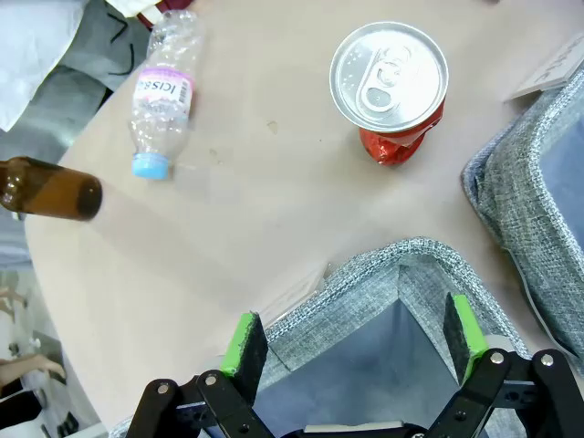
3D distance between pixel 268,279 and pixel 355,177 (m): 0.105
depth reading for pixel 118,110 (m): 0.329
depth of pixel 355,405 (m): 0.222
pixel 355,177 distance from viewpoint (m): 0.248
